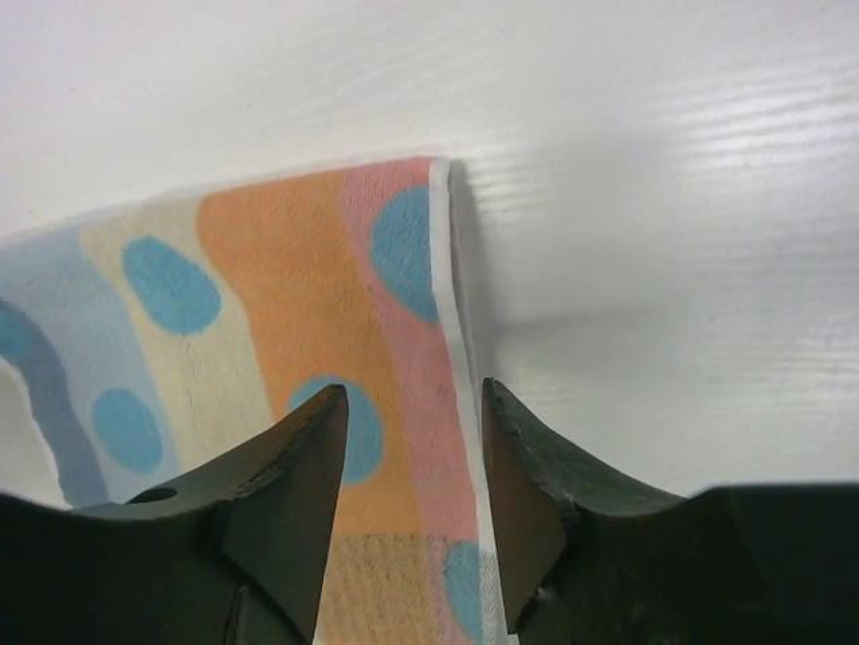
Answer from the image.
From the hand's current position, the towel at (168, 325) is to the left.
